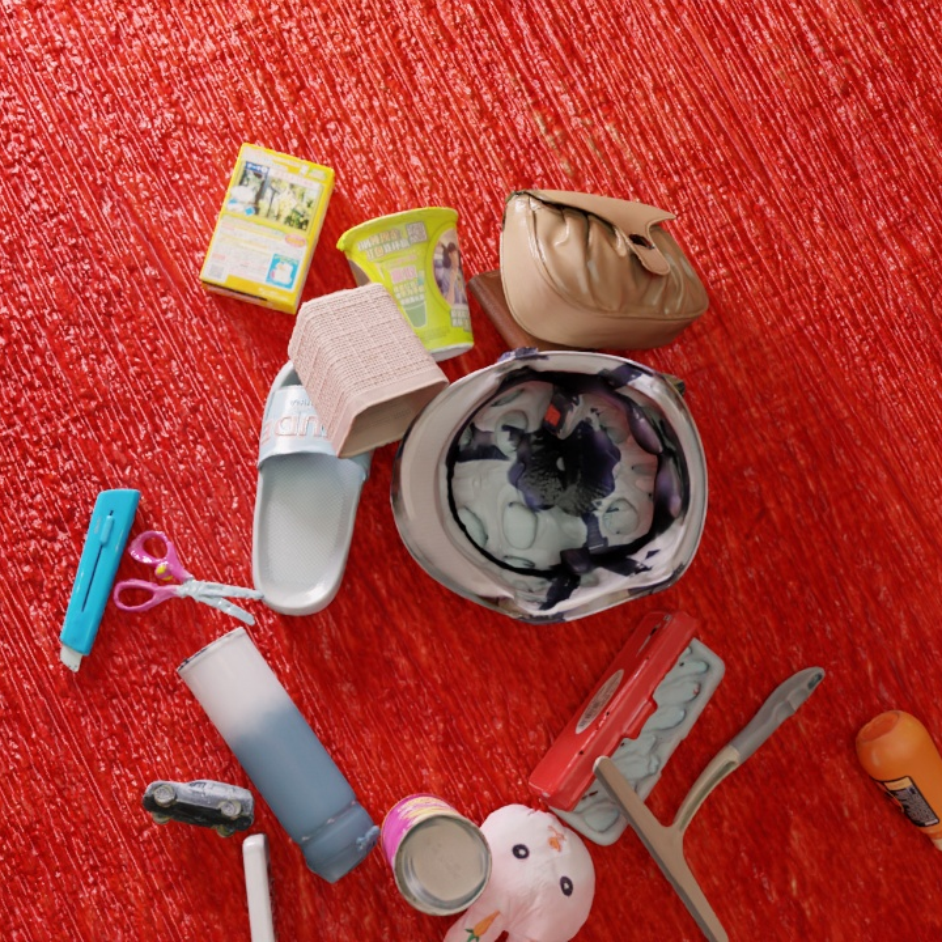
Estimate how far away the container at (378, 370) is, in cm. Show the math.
Edges: (327, 294), (398, 441)
Real size ≈ 13.6 cm
Size in pixels = √((398 - 327)² + (441 - 294)²) = 163 px
Focal length ≈ 1200 px
Distance from the camera = focal length × real size / size in pixels = 1200 × 13.6 / 163 = 100.1 cm
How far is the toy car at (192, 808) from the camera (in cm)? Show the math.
Edges: (143, 793), (254, 817)
Real size ≈ 9.3 cm
Size in pixels = √((254 - 143)² + (817 - 793)²) = 114 px
Distance from the camera = focal length × real size / size in pixels = 1200 × 9.3 / 114 = 97.9 cm
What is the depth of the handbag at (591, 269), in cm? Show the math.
Edges: (500, 282), (703, 283)
Real size ≈ 18.2 cm
Size in pixels = √((703 - 500)² + (283 - 282)²) = 203 px
Distance from the camera = focal length × real size / size in pixels = 1200 × 18.2 / 203 = 107.6 cm
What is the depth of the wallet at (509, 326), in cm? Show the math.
Edges: (479, 273), (567, 350)
Real size ≈ 10.6 cm
Size in pixels = √((567 - 479)² + (350 - 273)²) = 117 px
Distance from the camera = focal length × real size / size in pixels = 1200 × 10.6 / 117 = 108.7 cm
